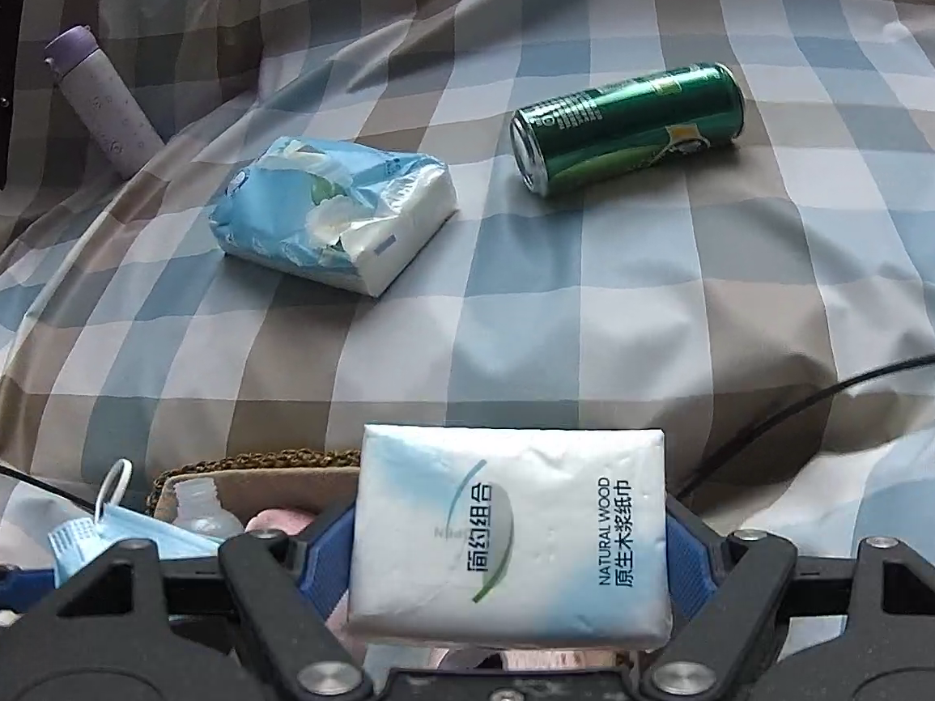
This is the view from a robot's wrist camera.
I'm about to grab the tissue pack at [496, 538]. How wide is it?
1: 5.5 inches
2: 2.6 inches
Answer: 2
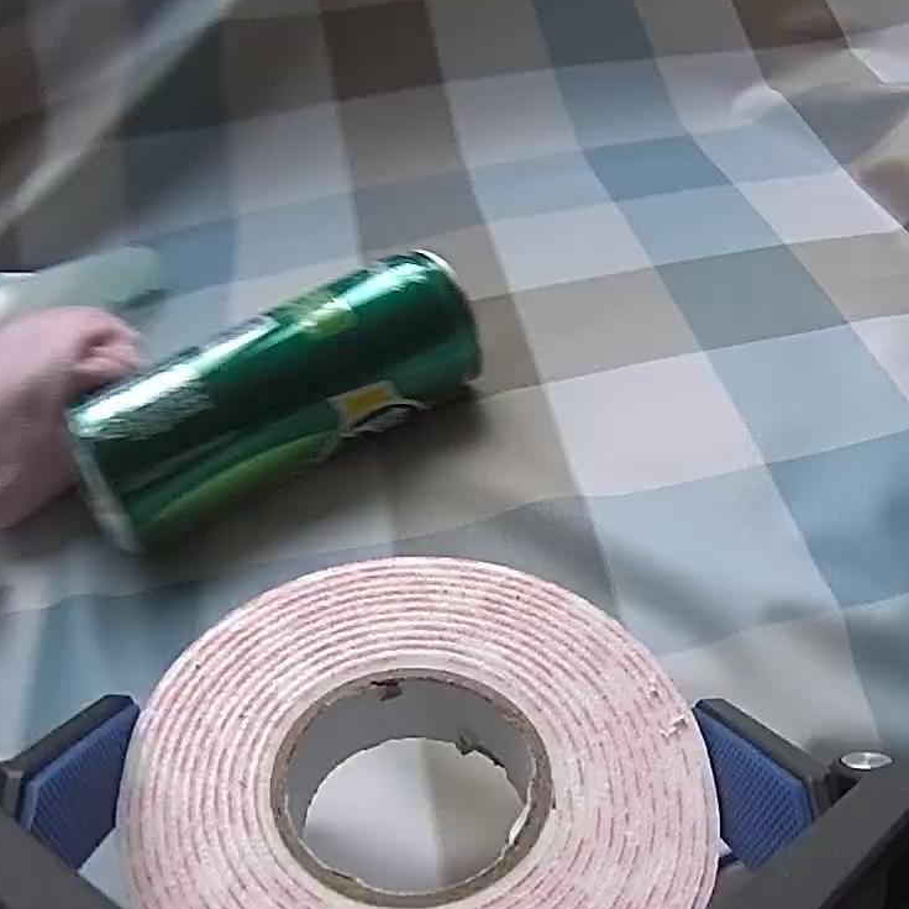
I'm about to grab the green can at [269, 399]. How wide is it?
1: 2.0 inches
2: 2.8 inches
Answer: 1
